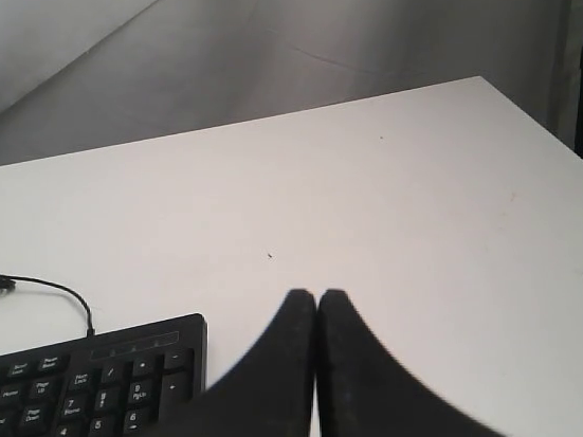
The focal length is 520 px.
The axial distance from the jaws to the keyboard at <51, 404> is 15.7 cm.
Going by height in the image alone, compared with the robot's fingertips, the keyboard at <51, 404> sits lower.
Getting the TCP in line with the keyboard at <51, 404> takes 15.5 cm to the left and 14.8 cm down.
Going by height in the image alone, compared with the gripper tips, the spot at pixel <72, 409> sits lower.
